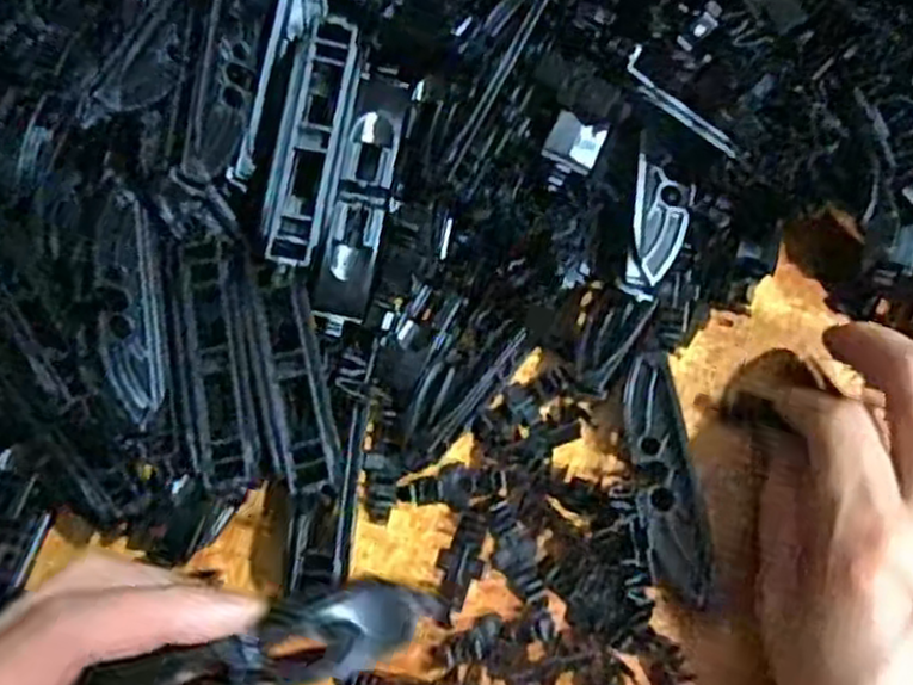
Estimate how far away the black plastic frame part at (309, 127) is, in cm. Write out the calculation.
Opposite edges: (336, 17), (283, 266)
Real size: about 7.7 cm
Apparent size = sqrt((336 - 283)^2 + (266 - 17)^2) = 255 px
Focal length: about 920 px
Depth = focal length * real size / apparent size = 920 * 7.7 / 255 = 27.8 cm
